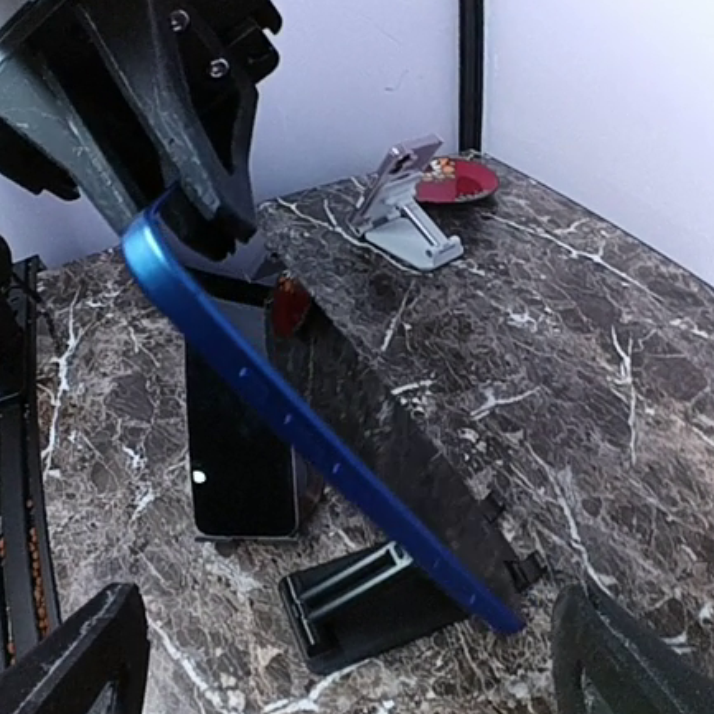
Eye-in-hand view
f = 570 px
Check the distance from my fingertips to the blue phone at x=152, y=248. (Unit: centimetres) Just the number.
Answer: 7.3
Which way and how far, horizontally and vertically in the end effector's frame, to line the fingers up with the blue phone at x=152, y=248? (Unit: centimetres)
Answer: left 3.3 / up 6.1
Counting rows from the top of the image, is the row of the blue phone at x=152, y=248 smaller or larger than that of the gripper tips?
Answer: smaller
